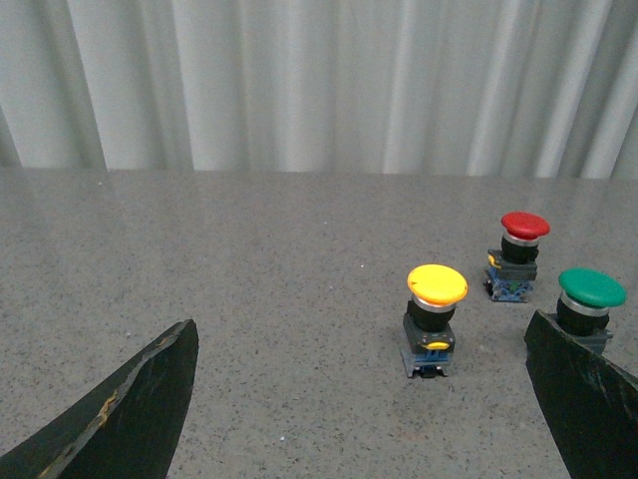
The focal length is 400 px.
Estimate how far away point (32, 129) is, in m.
0.64
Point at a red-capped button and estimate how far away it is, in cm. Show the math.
Position in the image: (523, 225)
Edges: (503, 226), (549, 226)
Apparent size = 549 − 503 = 46 px
Actual size ≈ 3.5 cm
Depth = focal length × actual size ÷ apparent size = 400 × 3.5 ÷ 46 = 30.4 cm
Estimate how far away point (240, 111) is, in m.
0.64
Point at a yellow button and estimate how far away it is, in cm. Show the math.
Position in the image: (437, 284)
Edges: (409, 285), (467, 285)
Apparent size = 467 − 409 = 58 px
Actual size ≈ 3.7 cm
Depth = focal length × actual size ÷ apparent size = 400 × 3.7 ÷ 58 = 25.5 cm
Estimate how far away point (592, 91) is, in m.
0.60
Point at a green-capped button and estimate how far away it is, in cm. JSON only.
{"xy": [592, 288], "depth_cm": 24.8}
